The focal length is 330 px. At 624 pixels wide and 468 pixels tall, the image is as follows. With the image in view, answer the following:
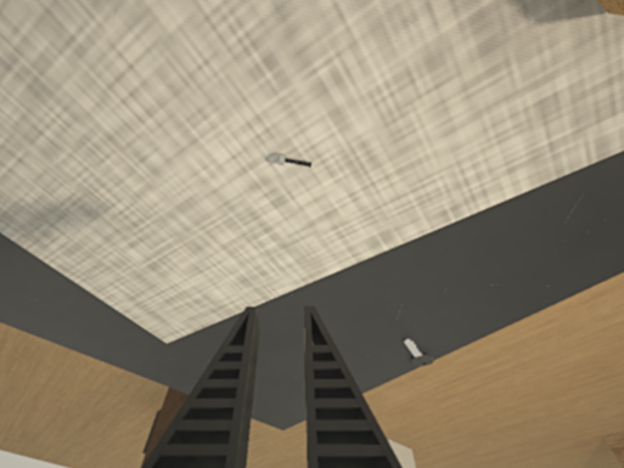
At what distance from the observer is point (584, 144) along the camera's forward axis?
0.680 ft

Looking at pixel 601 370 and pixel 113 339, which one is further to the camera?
pixel 601 370

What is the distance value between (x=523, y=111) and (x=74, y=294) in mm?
387

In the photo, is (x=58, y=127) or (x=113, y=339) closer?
(x=58, y=127)

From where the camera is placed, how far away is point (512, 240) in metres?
0.256

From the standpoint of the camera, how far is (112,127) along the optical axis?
0.197 m

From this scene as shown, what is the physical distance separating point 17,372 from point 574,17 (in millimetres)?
2980

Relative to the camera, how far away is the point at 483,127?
0.200 metres

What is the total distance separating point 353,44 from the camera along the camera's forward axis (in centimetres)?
17.1

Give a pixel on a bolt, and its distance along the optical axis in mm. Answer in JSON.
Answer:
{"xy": [293, 161], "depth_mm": 208}

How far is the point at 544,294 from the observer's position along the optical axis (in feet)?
0.967

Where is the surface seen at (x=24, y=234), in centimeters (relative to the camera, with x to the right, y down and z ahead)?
(-23.5, 0.0, 25.3)

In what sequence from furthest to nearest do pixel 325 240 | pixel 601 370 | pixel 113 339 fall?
pixel 601 370
pixel 113 339
pixel 325 240

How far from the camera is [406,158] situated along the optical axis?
0.213 meters

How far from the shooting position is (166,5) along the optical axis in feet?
0.518

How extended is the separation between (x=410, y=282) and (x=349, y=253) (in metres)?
0.064

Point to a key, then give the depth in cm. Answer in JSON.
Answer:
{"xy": [417, 355], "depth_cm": 35.2}

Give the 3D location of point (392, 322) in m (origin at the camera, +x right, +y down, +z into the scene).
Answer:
(0.076, 0.085, 0.322)

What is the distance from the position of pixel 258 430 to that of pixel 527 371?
1882 millimetres
